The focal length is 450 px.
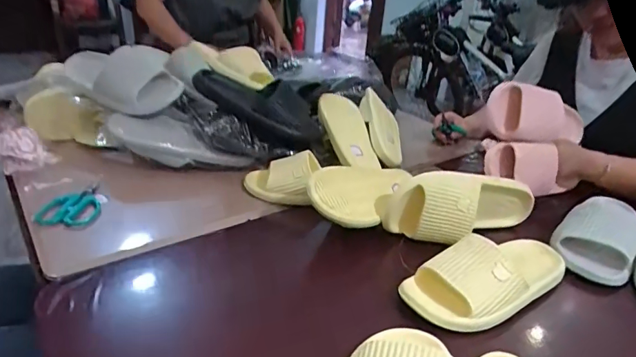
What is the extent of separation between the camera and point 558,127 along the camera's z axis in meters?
0.81

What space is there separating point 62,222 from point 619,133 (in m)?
1.05

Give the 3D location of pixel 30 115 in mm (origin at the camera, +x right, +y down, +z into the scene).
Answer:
(-579, -127, 897)

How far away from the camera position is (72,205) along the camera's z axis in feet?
2.31

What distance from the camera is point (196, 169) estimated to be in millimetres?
871

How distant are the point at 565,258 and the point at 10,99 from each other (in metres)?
1.15

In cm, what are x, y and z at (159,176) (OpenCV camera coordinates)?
(-30.8, -0.5, 86.3)

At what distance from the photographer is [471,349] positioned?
19.64 inches

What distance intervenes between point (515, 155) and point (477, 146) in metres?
0.29

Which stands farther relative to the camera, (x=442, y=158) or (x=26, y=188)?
(x=442, y=158)

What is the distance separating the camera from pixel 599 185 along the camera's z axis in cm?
84.8

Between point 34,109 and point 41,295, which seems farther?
point 34,109

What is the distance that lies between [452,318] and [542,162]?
1.445ft

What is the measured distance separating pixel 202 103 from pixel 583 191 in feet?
2.50

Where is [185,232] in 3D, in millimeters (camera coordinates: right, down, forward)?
(-208, 85, 700)

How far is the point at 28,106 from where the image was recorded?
2.908 ft

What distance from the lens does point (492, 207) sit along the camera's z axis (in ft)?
2.38

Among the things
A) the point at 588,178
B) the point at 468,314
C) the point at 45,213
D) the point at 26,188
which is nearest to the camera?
the point at 468,314

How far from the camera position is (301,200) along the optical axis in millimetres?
773

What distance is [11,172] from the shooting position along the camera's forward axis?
2.650ft

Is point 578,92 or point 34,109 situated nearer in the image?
point 34,109

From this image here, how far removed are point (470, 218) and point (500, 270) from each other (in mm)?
138

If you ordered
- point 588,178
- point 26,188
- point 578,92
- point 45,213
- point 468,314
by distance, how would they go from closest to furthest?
1. point 468,314
2. point 45,213
3. point 26,188
4. point 588,178
5. point 578,92
